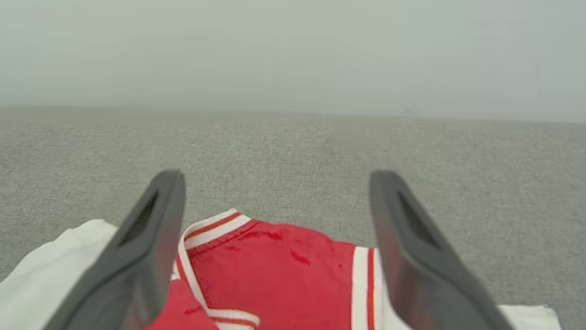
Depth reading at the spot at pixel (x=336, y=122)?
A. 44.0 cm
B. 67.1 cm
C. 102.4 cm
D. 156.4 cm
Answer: A.
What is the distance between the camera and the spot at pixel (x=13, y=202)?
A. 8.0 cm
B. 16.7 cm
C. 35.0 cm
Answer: C.
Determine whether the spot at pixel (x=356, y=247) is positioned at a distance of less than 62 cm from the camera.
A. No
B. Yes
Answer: B.
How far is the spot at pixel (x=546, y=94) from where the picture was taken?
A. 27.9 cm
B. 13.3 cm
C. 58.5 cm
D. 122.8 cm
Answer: C.
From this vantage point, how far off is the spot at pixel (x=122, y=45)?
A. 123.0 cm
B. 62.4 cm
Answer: B.
